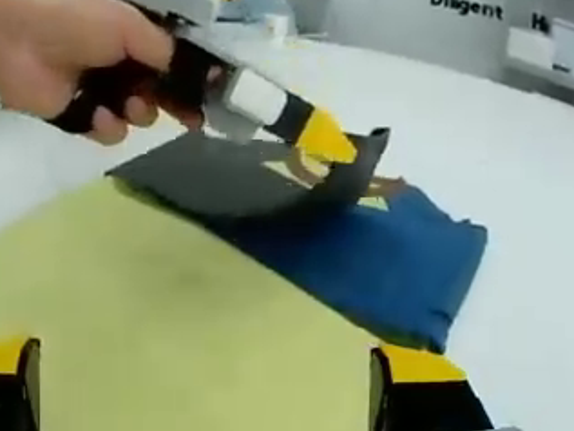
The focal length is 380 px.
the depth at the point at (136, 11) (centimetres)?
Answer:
Maybe 17.1 cm.
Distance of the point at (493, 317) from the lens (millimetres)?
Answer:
Maybe 255 mm.
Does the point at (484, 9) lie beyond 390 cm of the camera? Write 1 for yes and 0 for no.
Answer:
0
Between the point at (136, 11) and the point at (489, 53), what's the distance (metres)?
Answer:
Close to 2.642 m.
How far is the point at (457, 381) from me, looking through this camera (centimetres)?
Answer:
That's 8.9 cm.
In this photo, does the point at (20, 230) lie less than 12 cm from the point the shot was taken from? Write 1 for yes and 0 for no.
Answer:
0
